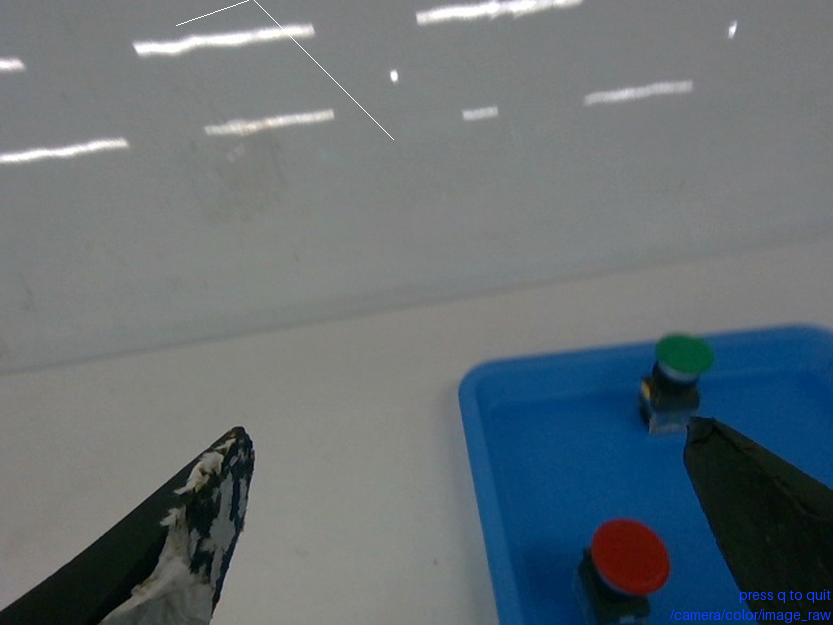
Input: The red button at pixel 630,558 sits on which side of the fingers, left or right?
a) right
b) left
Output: a
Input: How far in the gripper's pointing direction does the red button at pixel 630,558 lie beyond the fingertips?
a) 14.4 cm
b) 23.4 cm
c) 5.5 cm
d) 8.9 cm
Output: d
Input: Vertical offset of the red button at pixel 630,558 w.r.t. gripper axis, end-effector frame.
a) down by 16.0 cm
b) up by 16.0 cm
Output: a
